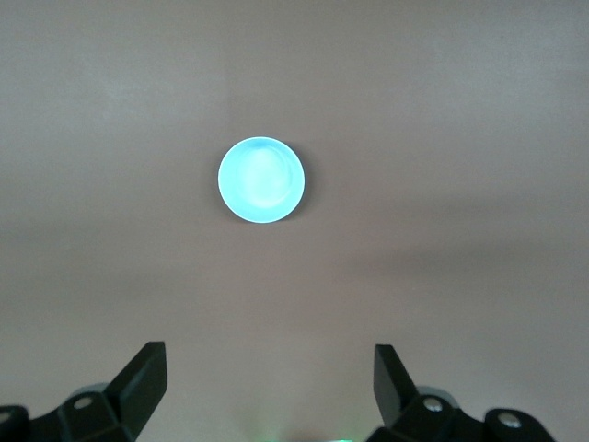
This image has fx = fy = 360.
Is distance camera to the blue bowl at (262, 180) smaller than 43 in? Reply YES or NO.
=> YES
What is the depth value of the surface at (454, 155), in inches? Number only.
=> 20.8
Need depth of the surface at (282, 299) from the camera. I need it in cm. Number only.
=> 58.9
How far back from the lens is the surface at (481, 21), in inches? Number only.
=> 19.0
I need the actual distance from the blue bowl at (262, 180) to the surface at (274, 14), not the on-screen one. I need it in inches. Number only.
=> 9.0
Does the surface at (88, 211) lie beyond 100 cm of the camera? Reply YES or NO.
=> NO
